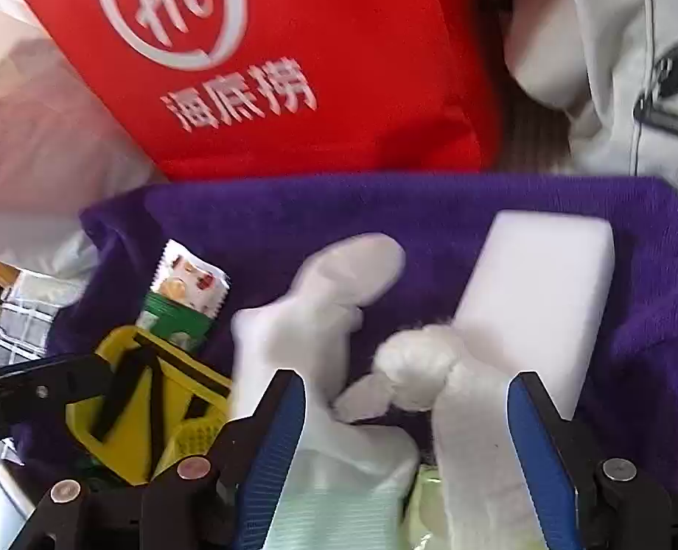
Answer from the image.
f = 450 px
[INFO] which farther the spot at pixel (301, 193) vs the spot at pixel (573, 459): spot at pixel (301, 193)
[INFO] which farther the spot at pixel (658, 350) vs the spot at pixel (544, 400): spot at pixel (658, 350)
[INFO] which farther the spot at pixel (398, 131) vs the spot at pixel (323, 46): spot at pixel (398, 131)
